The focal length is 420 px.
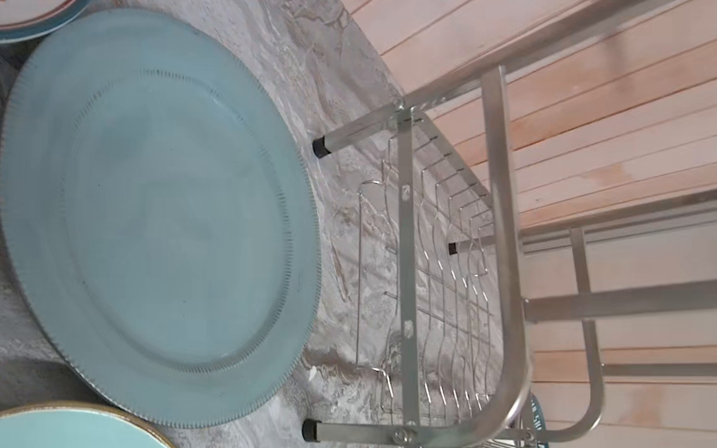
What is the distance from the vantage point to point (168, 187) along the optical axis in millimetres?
242

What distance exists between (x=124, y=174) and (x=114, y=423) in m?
0.12

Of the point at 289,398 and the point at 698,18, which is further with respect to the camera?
the point at 698,18

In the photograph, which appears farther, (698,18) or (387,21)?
(698,18)

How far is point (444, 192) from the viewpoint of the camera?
0.67m

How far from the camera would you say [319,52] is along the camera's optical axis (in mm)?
433

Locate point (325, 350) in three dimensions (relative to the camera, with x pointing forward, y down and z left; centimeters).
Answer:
(34.8, 9.8, 2.9)

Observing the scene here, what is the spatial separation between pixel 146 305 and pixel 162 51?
139 millimetres

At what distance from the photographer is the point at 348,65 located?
480mm

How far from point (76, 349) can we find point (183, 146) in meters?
0.14

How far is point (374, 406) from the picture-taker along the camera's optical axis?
0.40 m

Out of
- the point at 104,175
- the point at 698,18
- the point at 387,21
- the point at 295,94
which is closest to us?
the point at 104,175

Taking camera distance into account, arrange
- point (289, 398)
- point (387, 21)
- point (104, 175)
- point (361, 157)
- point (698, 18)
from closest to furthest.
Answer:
point (104, 175) < point (289, 398) < point (361, 157) < point (387, 21) < point (698, 18)

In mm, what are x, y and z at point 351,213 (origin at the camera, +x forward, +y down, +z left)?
(429, -8, 10)

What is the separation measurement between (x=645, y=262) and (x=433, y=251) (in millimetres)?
511

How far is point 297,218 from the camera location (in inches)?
12.81

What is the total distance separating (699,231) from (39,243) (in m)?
1.00

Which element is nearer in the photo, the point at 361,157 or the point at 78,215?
the point at 78,215

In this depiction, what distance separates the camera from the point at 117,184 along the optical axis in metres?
0.21

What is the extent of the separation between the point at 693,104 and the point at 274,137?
24.77 inches

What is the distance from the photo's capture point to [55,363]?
0.17 metres

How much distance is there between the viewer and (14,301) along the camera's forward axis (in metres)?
0.16

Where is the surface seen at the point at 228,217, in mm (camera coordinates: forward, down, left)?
(281, -5, 89)
